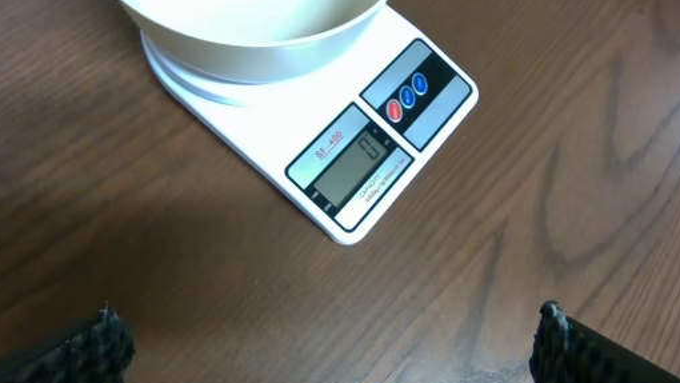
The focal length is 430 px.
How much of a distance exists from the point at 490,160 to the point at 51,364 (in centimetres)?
28.4

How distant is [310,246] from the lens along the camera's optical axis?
0.878ft

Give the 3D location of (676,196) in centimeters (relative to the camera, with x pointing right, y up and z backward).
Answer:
(24.8, -0.4, -31.9)

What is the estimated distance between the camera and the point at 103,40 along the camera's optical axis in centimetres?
29.2

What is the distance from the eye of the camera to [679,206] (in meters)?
0.32

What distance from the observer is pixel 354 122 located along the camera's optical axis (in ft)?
0.91

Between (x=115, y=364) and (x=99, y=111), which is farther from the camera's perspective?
(x=99, y=111)

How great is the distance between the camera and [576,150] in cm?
31.9

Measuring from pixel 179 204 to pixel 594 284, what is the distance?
27.2 cm

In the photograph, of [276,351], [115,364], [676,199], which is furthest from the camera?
[676,199]

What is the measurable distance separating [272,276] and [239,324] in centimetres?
3.3

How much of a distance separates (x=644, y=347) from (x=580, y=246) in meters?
0.07

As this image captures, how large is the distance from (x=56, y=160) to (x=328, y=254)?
17.6 centimetres

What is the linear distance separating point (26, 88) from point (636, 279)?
42.2 centimetres

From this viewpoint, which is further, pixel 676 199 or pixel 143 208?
pixel 676 199

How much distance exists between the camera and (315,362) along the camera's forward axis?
0.25 meters

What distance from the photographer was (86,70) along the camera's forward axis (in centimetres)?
28.4

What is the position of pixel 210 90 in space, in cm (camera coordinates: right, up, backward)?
(-7.6, 5.9, -25.0)

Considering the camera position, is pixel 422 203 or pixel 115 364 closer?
pixel 115 364

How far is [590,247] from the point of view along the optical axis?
0.968 ft

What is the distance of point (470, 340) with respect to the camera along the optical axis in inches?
10.36

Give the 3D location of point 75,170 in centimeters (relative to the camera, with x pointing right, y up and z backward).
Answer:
(-16.2, 1.3, -26.2)

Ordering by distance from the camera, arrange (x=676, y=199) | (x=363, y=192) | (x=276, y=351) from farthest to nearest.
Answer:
(x=676, y=199) → (x=363, y=192) → (x=276, y=351)
